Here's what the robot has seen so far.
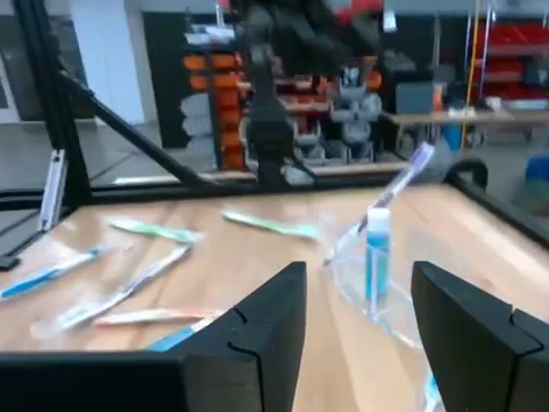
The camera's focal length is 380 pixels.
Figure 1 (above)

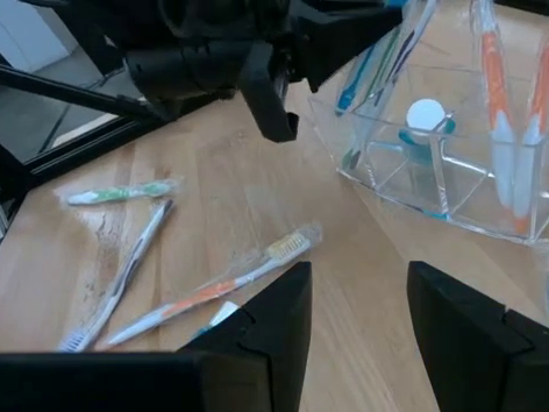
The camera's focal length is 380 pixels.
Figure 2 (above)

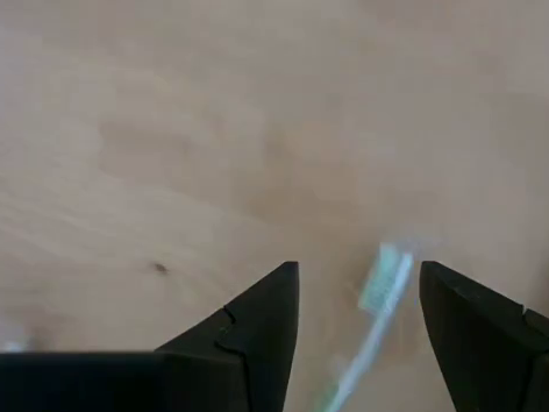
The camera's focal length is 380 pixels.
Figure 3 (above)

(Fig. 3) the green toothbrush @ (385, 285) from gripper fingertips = 7.3 cm.
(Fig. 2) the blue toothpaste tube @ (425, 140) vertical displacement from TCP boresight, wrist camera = Up: 1.6 cm.
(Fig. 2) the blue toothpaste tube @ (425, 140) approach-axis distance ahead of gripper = 13.6 cm.
